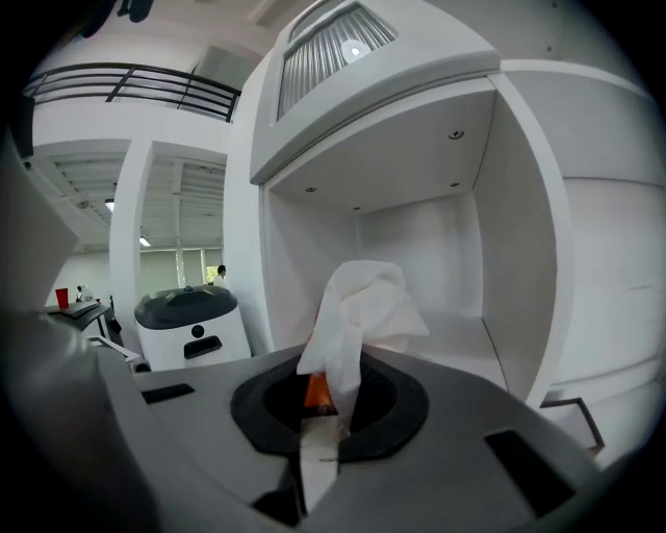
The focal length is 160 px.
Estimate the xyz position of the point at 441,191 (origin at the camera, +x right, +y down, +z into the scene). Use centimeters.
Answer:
(18.5, -12.9, 22.6)

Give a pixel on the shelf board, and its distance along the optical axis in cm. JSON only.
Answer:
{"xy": [457, 339], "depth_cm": 25.6}

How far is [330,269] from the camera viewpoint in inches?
11.20

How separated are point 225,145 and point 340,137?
77.56 inches

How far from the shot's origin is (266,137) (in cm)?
16.7

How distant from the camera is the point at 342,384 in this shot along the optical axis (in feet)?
0.25

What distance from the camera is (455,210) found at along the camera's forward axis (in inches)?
9.69

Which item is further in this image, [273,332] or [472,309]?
[472,309]

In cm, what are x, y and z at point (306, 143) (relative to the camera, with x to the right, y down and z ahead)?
(-2.9, -12.8, 13.9)

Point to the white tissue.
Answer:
(359, 306)

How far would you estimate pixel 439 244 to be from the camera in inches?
10.76

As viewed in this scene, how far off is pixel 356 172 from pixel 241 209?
103.9 cm

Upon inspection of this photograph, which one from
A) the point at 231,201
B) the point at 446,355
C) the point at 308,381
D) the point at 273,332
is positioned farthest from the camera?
the point at 231,201

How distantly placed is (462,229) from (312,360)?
0.32 metres

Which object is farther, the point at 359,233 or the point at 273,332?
the point at 359,233

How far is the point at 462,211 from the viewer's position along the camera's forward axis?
238mm

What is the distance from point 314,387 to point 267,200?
0.21 meters

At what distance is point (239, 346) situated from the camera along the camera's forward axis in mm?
668

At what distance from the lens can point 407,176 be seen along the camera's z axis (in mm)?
186
